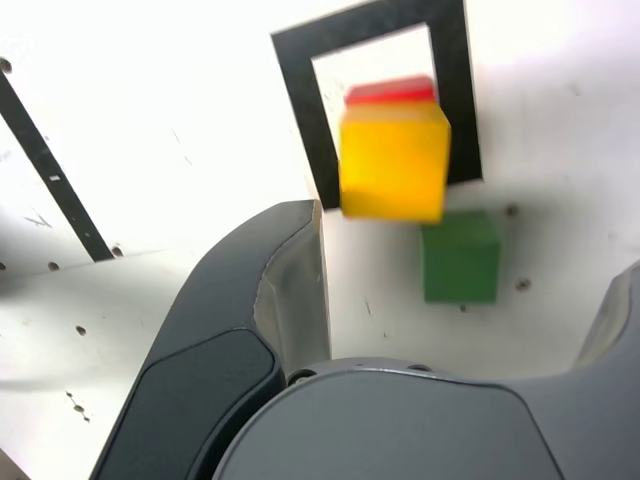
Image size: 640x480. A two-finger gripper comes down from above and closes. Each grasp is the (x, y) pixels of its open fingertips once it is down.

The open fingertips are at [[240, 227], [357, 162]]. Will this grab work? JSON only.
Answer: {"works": false, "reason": "finger_hits_object"}

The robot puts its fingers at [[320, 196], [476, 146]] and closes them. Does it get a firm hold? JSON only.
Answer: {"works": true}

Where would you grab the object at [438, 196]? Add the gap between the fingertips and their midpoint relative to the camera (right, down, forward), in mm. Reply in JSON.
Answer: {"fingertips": [[321, 149], [464, 143]], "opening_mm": 63, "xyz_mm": [33, -42, 175]}

